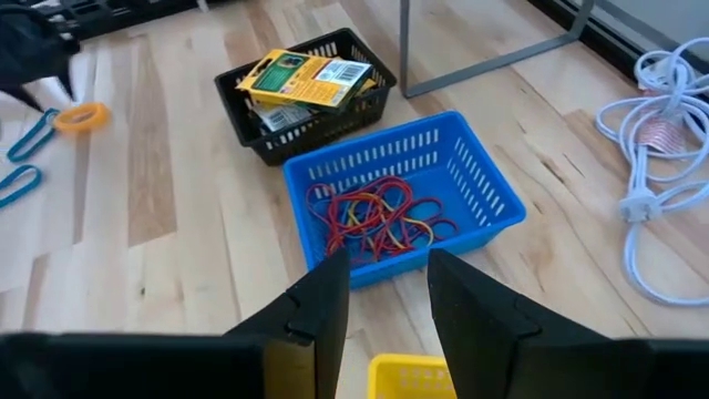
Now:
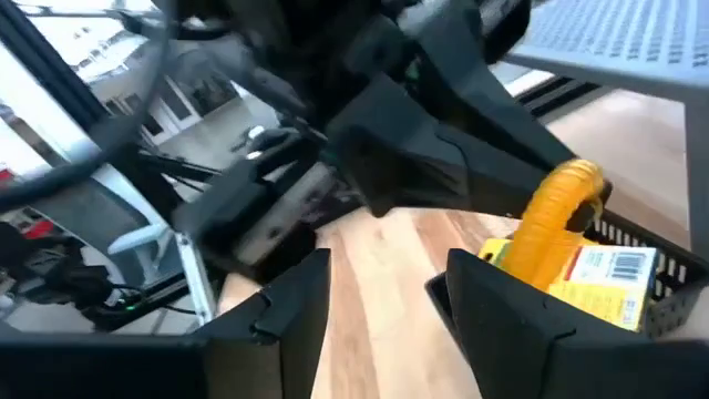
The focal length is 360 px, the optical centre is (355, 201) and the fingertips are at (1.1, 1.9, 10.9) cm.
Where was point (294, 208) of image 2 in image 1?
out of view
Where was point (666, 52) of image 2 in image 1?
out of view
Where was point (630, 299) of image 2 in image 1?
[342, 91]
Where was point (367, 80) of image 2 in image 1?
out of view
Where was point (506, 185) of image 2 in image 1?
out of view
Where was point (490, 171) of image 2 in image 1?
out of view
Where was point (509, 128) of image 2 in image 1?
out of view
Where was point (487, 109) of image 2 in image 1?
out of view
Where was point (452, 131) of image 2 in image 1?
out of view
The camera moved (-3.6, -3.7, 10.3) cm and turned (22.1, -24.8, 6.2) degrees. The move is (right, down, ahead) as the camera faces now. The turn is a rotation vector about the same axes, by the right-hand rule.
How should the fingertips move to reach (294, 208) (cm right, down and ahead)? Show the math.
Same point in image 1: out of view, so can't triangulate
Estimated depth ≈ 13.3 cm
Right of the camera = (x - centre x) * depth / focal length = (294 - 355) * 13.3 / 360 = -2.3 cm
Down from the camera = (y - centre y) * depth / focal length = (208 - 201) * 13.3 / 360 = 0.3 cm
Offset = (right, down, depth) - fingertips = (-2.3, 0.3, 13.3) - (1.1, 1.9, 10.9) = (-3.4, -1.6, 2.4) cm
If I closed now, would that point be between the fingertips? no
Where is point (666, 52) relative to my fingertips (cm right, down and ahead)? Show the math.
Same point in image 1: out of view, so can't triangulate
Estimated depth ≈ 23.0 cm
Right of the camera ≈ 20.1 cm
Down from the camera ≈ -9.6 cm
Offset = (right, down, depth) - fingertips = (20.1, -9.6, 23.0) - (1.1, 1.9, 10.9) = (19.0, -11.5, 12.1) cm
If I closed now, would that point be between the fingertips? no
